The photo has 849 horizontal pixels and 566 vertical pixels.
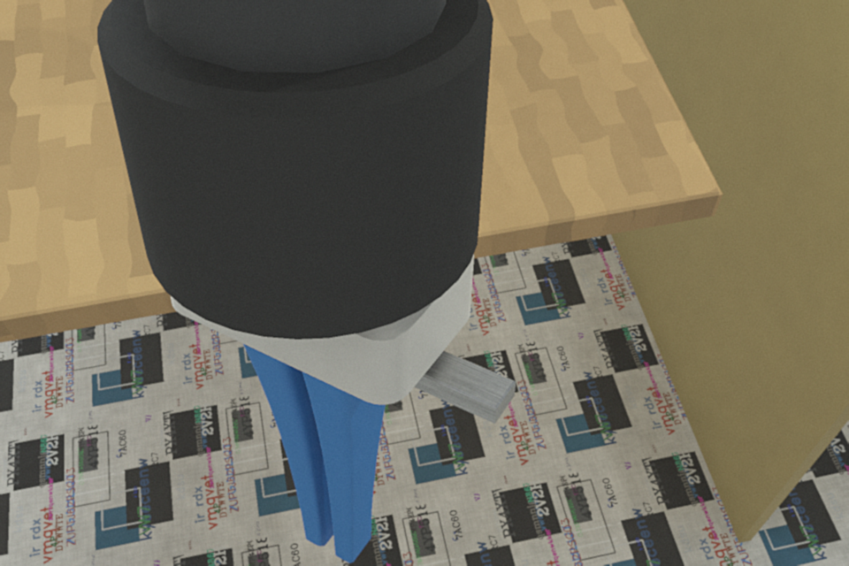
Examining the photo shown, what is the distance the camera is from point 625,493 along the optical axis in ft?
5.062

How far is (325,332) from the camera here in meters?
0.187

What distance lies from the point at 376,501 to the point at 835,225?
826 mm

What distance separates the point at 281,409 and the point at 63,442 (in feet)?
4.847

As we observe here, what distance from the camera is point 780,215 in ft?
3.890

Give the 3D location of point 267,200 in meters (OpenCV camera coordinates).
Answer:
(-0.027, -0.014, 0.166)

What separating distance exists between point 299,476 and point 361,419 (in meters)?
0.041

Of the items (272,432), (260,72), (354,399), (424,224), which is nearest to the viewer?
(260,72)

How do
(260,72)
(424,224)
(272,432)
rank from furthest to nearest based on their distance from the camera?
1. (272,432)
2. (424,224)
3. (260,72)

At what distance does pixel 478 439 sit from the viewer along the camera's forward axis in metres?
1.597

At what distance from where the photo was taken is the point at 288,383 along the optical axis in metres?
0.239

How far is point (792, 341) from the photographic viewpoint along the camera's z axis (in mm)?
1212

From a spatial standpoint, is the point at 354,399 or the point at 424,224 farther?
the point at 354,399

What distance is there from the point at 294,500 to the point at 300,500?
4.255 feet

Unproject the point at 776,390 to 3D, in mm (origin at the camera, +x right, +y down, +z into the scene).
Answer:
(473, 144, 1278)

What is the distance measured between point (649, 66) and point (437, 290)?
65.7cm

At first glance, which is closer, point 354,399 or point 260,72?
point 260,72

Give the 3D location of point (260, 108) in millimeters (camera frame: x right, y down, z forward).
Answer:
(-27, -28, 155)

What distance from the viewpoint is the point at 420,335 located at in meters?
0.205

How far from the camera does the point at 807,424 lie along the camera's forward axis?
1211 mm

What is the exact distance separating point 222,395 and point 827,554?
3.335 ft

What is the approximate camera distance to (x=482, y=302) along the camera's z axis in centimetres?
175.4

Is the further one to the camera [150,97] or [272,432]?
[272,432]
